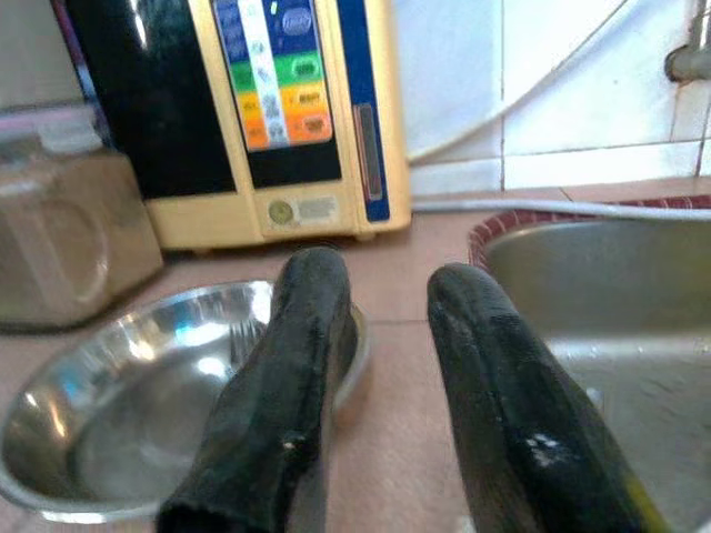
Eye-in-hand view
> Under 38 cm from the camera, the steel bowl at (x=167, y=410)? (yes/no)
yes
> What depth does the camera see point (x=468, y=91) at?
I'd estimate 46.2 cm.
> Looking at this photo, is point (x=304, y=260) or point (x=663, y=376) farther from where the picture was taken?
Point (x=663, y=376).
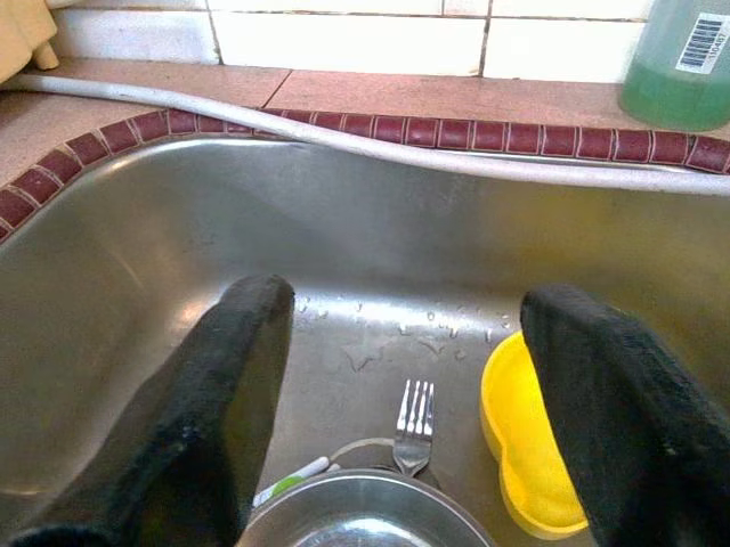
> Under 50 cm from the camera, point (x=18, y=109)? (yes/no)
yes
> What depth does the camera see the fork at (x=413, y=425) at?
I'd estimate 30.1 cm.
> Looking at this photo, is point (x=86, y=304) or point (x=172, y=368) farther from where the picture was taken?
Point (x=86, y=304).
